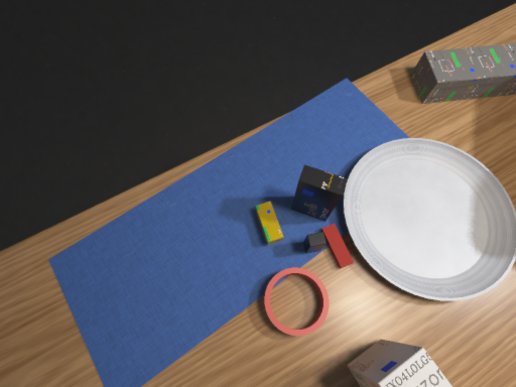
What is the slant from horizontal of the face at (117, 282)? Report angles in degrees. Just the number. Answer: 0
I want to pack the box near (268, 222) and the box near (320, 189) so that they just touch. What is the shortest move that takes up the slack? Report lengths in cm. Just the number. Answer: 3.1
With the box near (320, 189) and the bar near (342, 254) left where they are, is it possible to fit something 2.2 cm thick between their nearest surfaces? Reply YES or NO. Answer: NO
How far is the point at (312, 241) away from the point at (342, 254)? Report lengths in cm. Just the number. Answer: 6.5
